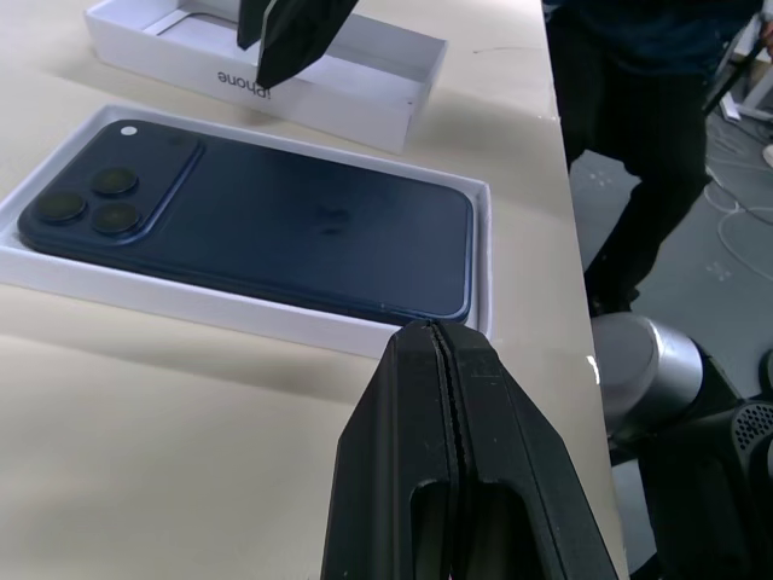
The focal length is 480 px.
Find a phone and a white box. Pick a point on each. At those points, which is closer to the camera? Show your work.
Phone: at (157, 199), depth ≈ 17.0 cm
White box: at (364, 73), depth ≈ 30.0 cm
Comparison: 17.0 < 30.0
Closer: phone
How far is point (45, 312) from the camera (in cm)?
16.2
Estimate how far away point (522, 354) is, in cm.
18.9
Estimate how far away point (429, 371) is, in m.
0.073
